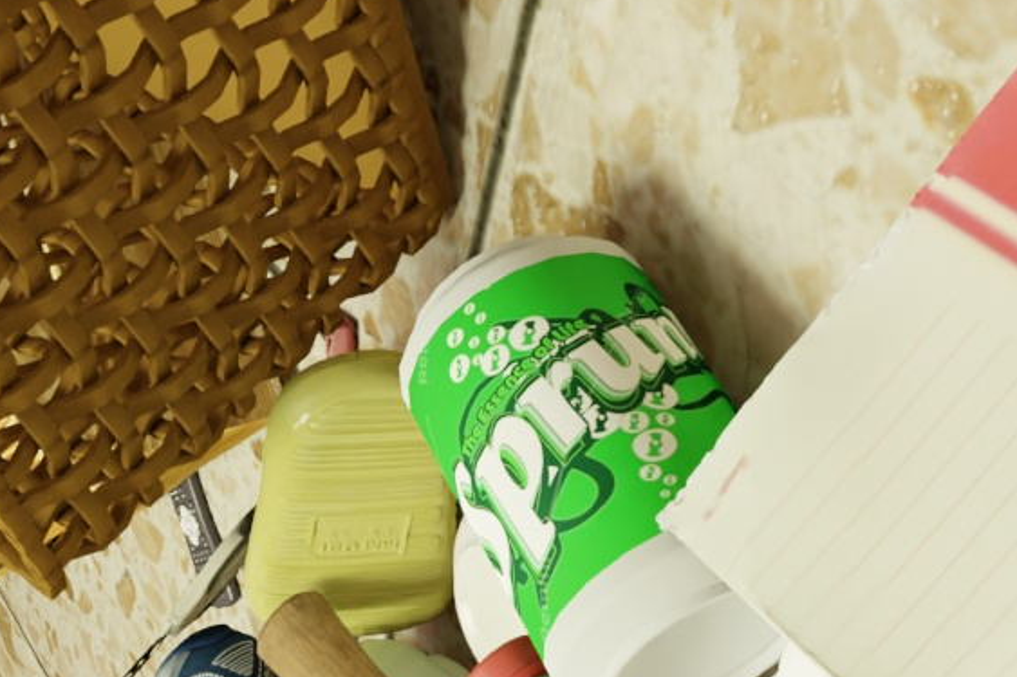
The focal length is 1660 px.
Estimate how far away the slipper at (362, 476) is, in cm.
68.6
